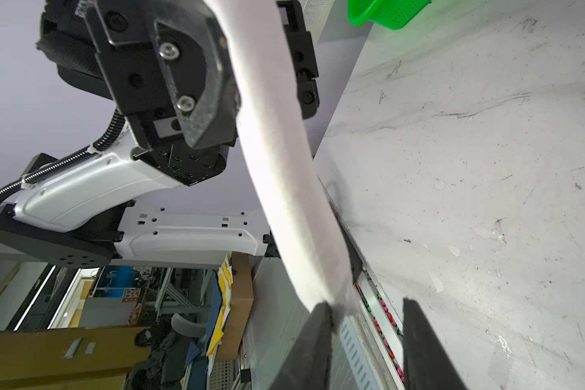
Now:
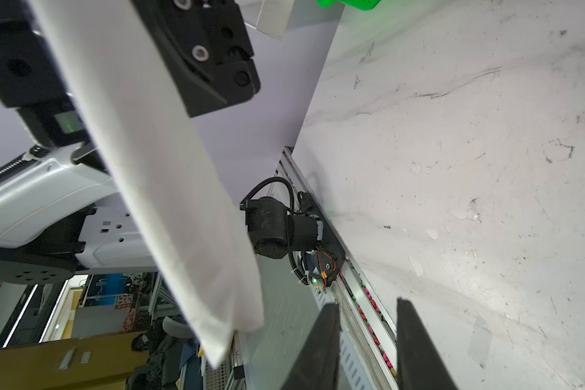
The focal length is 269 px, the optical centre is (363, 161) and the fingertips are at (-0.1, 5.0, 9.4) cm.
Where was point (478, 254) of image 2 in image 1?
[502, 274]
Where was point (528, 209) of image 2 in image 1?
[556, 234]
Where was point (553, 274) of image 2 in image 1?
[580, 300]
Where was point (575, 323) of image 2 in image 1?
out of view
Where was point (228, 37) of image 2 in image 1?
[298, 60]
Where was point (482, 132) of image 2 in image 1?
[509, 154]
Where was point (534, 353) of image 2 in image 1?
[559, 379]
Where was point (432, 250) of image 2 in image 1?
[453, 267]
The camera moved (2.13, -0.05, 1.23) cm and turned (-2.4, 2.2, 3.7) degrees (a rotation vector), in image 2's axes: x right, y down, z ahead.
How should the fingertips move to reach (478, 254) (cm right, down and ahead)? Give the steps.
Same point in image 1: (502, 274)
Lens distortion: small
With the camera's turn undone = (502, 274) rotated by (2.4, -2.2, -3.7) degrees = (493, 250)
Shift in x = 493 − 478 = 15 px
Pixels from centre = 493 − 363 = 130 px
Depth = (focal length × move right − pixels from centre × move ahead) ÷ shift = (269 × 2.13 − 130 × 1.23) ÷ 15 = (572.97 − 159.9) ÷ 15 = 413.07 ÷ 15 = 27.5 cm
Right of the camera ≈ 11.7 cm
Down from the camera ≈ 8.9 cm
From the fingertips = (right, down, depth) − fingertips = (11.7, 8.9, 27.5) − (-0.1, 5.0, 9.4) = (11.8, 3.9, 18.1) cm
Would the fingertips close on that exact spot? no
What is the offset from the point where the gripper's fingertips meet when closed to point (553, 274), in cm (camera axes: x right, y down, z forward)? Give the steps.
Same point in image 1: (580, 300)
Lens distortion: small
With the camera's turn undone = (580, 300) rotated by (2.4, -2.2, -3.7) degrees = (567, 269)
Shift in x = 567 − 553 = 14 px
Pixels from centre = 567 − 363 = 204 px
Depth = (focal length × move right − pixels from centre × move ahead) ÷ shift = (269 × 2.13 − 204 × 1.23) ÷ 14 = (572.97 − 250.92) ÷ 14 = 322.05 ÷ 14 = 23.0 cm
Right of the camera ≈ 16.2 cm
Down from the camera ≈ 9.1 cm
From the fingertips = (right, down, depth) − fingertips = (16.2, 9.1, 23.0) − (-0.1, 5.0, 9.4) = (16.3, 4.1, 13.6) cm
Would the fingertips close on that exact spot? no
